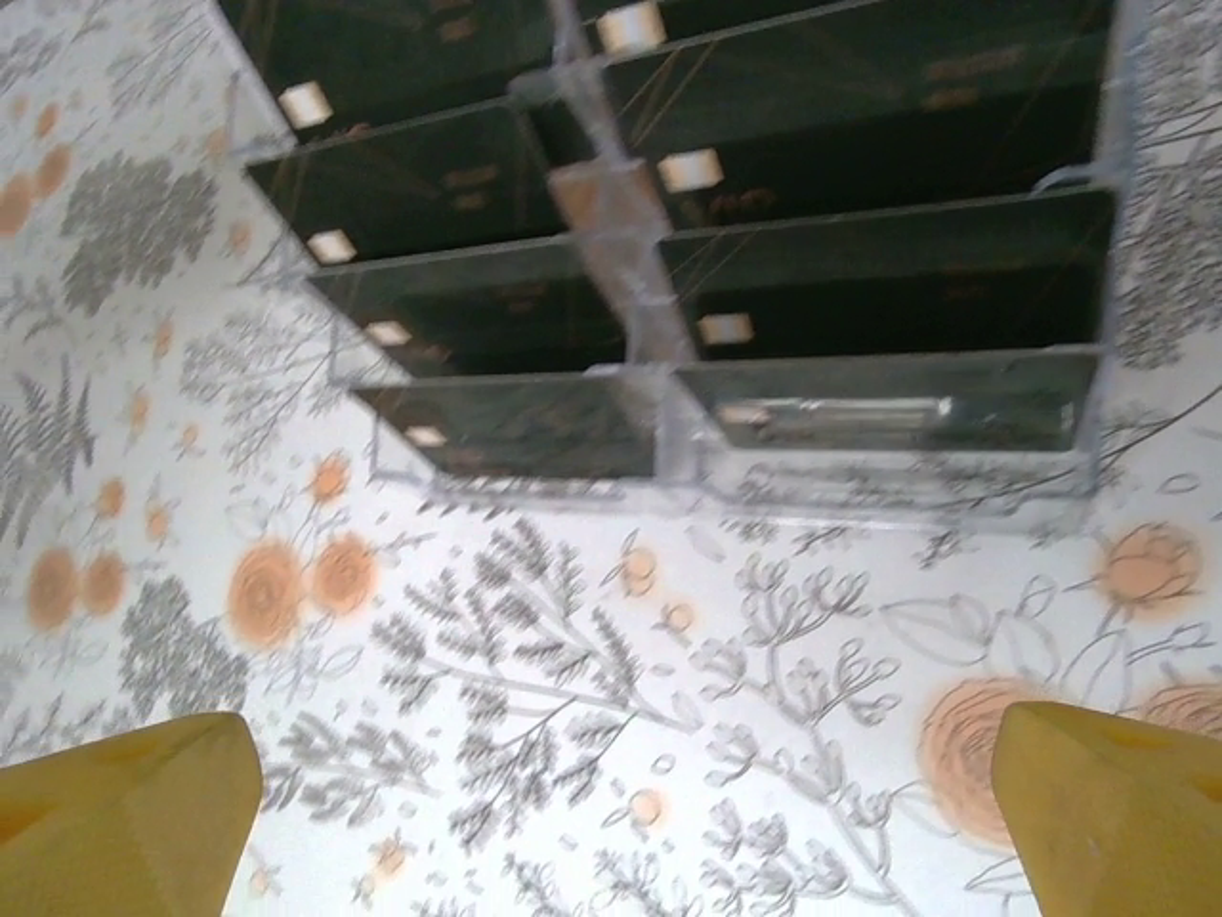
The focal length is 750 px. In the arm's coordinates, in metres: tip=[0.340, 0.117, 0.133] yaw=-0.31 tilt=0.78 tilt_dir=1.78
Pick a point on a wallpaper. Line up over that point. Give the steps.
Wallpaper: at (541, 715)
Where the gripper would land: (821, 678)
Gap right in the picture ≈ -0.087 m
Gap up in the picture ≈ -0.012 m
Picture right, in the arm's axes = (cos(yaw), sin(yaw)) = (cos(-0.31), sin(-0.31)) = (0.952, -0.305)
Picture up, in the arm's axes = (-sin(yaw), cos(yaw)) = (0.305, 0.952)
Move = gap right * picture right + gap up * picture up = -0.087 * (0.952, -0.305) + (-0.012) * (0.305, 0.952) = (-0.086, 0.015) m
Target = tip + move = (0.340, 0.117) + (-0.086, 0.015) = (0.254, 0.132) m
Length of the move = sqrt((-0.086)^2 + 0.015^2) = 0.087 m
Already lined up (within 0.02 m)? 0.087 >= 0.02, so no
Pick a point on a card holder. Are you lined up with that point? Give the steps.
Card holder: at (455, 180)
Where the gripper would land: (821, 678)
Gap right in the picture ≈ -0.060 m
Gap up in the picture ≈ 0.117 m
Picture right, in the arm's axes = (cos(yaw), sin(yaw)) = (cos(-0.31), sin(-0.31)) = (0.952, -0.305)
Picture up, in the arm's axes = (-sin(yaw), cos(yaw)) = (0.305, 0.952)
Move = gap right * picture right + gap up * picture up = -0.060 * (0.952, -0.305) + 0.117 * (0.305, 0.952) = (-0.021, 0.130) m
Target = tip + move = (0.340, 0.117) + (-0.021, 0.130) = (0.319, 0.247) m
Length of the move = sqrt((-0.021)^2 + 0.130^2) = 0.132 m
Lined up (within 0.02 m)? 0.132 >= 0.02, so no
